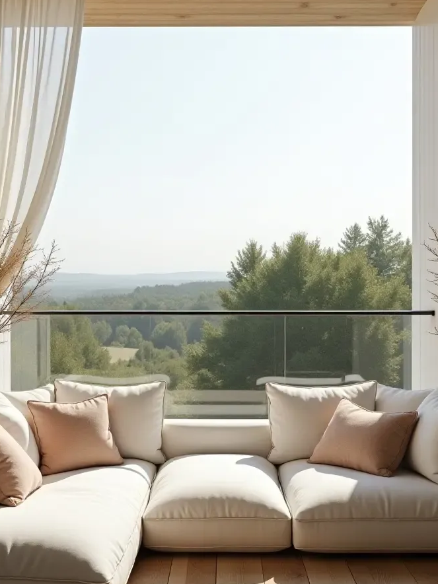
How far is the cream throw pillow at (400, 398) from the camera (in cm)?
394.7
